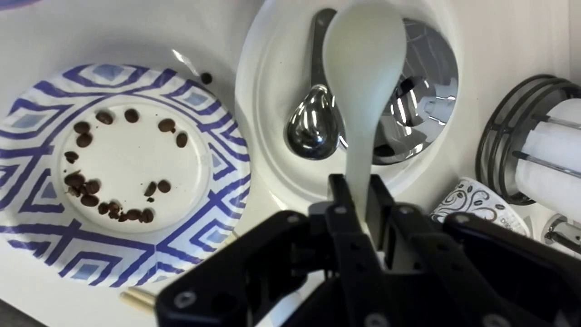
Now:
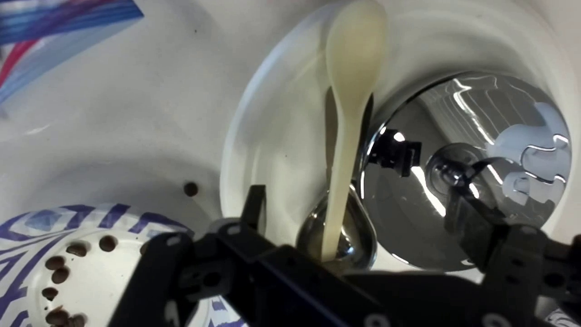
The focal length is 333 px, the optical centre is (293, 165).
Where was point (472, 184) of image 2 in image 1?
[399, 99]
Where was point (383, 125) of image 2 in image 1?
hidden
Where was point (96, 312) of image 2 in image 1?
[111, 178]
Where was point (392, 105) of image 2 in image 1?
hidden
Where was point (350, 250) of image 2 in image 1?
[319, 139]
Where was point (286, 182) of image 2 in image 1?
[278, 83]
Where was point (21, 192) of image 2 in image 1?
[61, 57]
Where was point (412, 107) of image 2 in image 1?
hidden
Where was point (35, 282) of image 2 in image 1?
[61, 142]
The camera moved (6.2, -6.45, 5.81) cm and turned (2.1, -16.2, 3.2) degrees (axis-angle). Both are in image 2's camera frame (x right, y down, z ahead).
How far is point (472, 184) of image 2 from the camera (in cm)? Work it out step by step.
In image 1: (399, 99)
Lens distortion: small
Without the rotation = (399, 99) rotated by (-2.1, 16.2, -3.2) degrees = (511, 94)
Shift in y = 94 − 184 = -90 px
Pixels from centre = 94 − 165 = -71 px
Depth = (focal length × move down − pixels from centre × move ahead) / shift = (333 × (-6.45) − (-71) × 5.81) / (-90) = (-2147.85 − (-412.51)) / (-90) = -1735.34 / (-90) = 19.3 cm
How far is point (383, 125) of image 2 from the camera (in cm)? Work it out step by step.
In image 1: hidden, so can't triangulate
Depth by eye ≈ 18.2 cm
